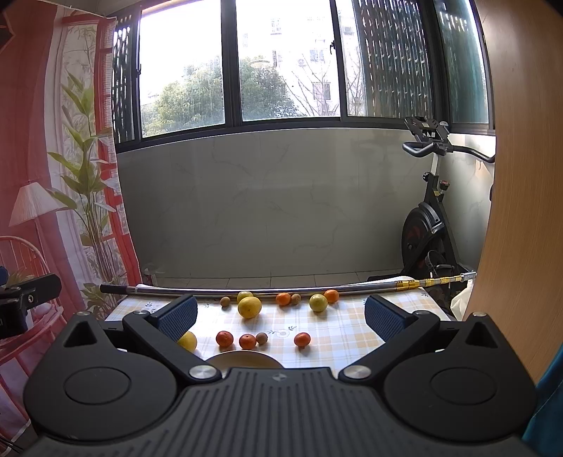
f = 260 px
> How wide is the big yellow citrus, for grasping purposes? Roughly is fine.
6 centimetres
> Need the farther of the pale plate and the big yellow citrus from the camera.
The big yellow citrus
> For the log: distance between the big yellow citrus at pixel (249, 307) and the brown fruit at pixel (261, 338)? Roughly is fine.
10 centimetres
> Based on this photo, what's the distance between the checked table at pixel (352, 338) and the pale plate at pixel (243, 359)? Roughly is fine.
25 centimetres
